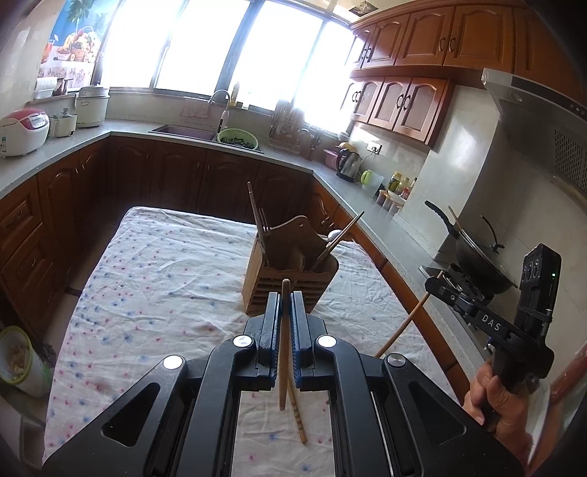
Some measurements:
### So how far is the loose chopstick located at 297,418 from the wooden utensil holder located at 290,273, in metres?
0.24 m

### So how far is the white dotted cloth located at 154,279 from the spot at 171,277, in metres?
0.04 m

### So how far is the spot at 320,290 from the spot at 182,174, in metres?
1.27 m

